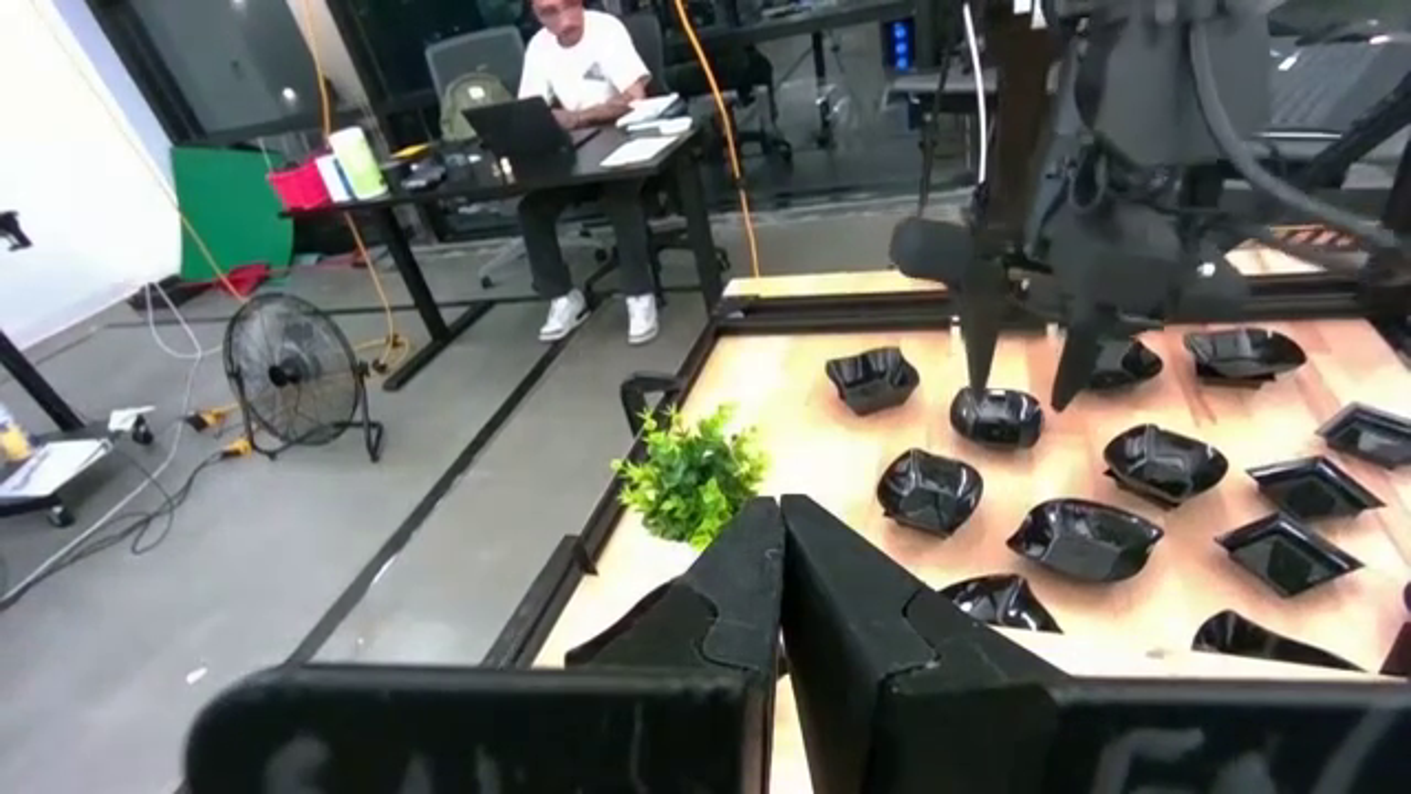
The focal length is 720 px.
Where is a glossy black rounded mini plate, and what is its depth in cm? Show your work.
Position in the image: (933, 486)
Edge pixels: (880, 478), (975, 505)
Span in pixels = √((975 - 880)² + (505 - 478)²) = 99 px
True span ≈ 8.3 cm
Depth = focal length · true span / span in pixels = 720 · 8.3 / 99 = 60.4 cm
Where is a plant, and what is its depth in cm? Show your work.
Position in the image: (693, 481)
Edge pixels: (642, 515), (724, 428)
Span in pixels = √((724 - 642)² + (515 - 428)²) = 120 px
True span ≈ 9.3 cm
Depth = focal length · true span / span in pixels = 720 · 9.3 / 120 = 55.8 cm
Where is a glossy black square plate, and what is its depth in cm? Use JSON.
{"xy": [1275, 548], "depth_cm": 51.0}
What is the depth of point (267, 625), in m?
1.722
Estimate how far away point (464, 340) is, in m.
2.921
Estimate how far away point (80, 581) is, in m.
2.018
